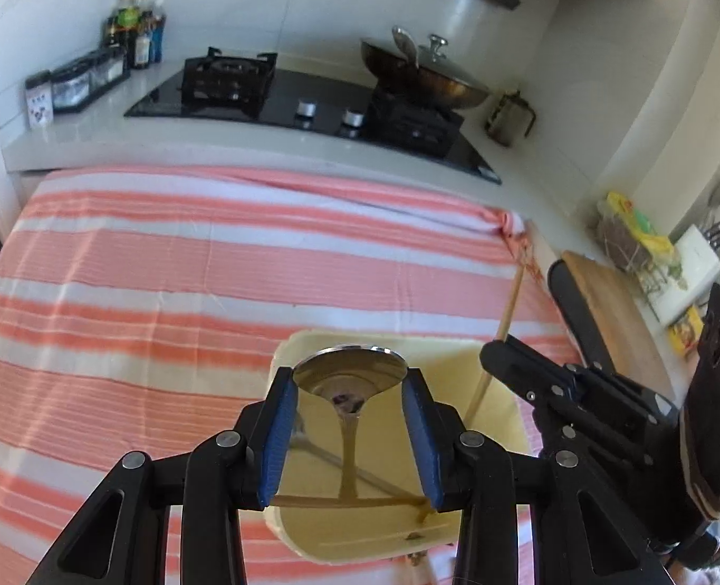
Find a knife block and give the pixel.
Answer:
(704, 251)

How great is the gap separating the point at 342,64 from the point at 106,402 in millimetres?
971

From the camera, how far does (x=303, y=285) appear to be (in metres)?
0.354

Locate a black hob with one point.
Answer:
[298, 98]

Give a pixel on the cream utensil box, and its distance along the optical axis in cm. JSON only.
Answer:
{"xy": [432, 342], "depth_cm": 20.8}

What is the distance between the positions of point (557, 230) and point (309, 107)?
0.549 metres

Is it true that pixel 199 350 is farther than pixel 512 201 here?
No

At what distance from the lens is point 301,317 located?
329 mm

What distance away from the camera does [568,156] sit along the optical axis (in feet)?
2.259

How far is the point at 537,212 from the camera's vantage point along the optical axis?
1.989 ft

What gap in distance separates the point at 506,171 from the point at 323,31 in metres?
0.632

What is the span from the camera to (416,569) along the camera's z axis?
7.89 inches

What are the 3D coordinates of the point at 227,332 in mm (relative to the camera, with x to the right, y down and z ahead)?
(-125, 38, 288)

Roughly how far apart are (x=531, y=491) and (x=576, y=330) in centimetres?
48.3

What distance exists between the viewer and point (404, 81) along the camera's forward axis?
21.19 inches

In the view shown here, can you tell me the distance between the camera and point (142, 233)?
322mm

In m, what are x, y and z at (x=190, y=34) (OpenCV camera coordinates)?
(-0.466, -0.732, 0.605)

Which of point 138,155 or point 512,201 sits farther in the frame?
point 512,201

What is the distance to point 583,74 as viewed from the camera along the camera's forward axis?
58.7cm

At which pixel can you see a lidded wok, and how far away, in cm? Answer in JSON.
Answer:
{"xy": [430, 77], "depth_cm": 50.5}

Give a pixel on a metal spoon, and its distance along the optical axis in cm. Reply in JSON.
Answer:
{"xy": [351, 375], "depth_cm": 12.6}

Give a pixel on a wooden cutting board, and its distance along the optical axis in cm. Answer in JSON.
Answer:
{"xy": [614, 315], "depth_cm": 42.5}

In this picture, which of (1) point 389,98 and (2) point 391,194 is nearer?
(2) point 391,194
